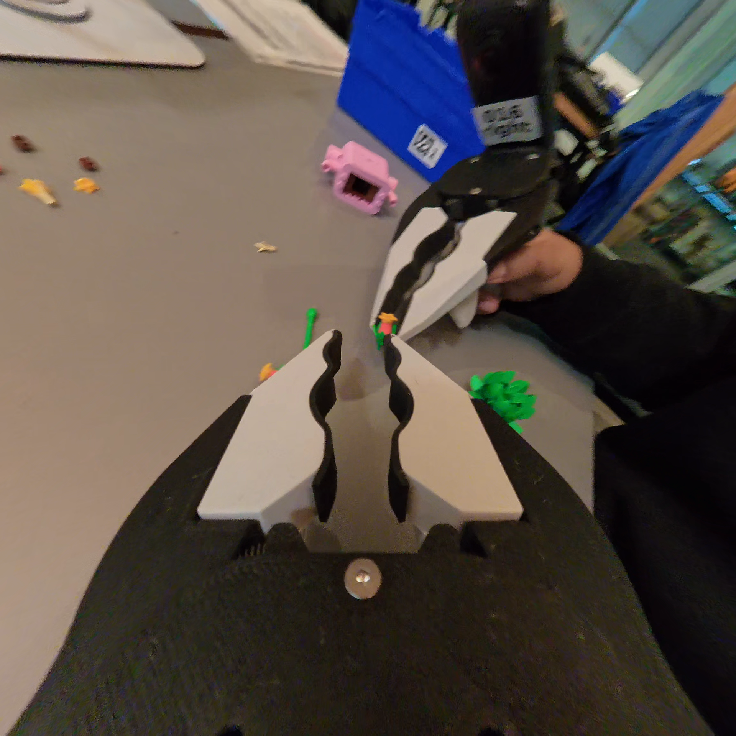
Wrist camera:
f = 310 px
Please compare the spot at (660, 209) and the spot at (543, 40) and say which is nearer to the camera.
the spot at (543, 40)
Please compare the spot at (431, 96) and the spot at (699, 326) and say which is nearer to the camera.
the spot at (699, 326)
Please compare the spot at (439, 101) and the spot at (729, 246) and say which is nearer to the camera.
the spot at (439, 101)
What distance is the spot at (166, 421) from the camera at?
about 14.2 cm
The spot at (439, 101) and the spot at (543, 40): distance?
about 24.8 cm
